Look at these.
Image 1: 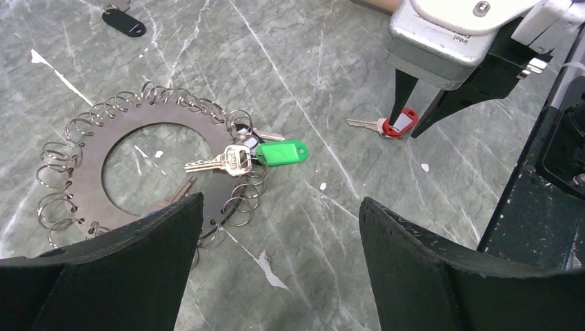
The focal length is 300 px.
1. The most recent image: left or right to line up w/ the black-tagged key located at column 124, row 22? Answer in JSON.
{"estimate": "left"}
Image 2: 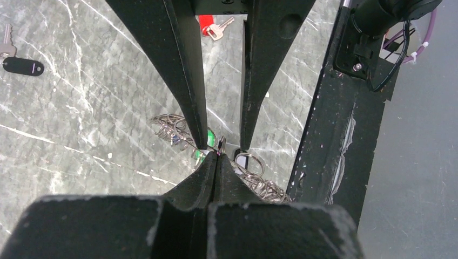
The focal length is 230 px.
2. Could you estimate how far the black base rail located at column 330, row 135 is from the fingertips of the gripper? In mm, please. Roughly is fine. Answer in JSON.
{"estimate_mm": 270}
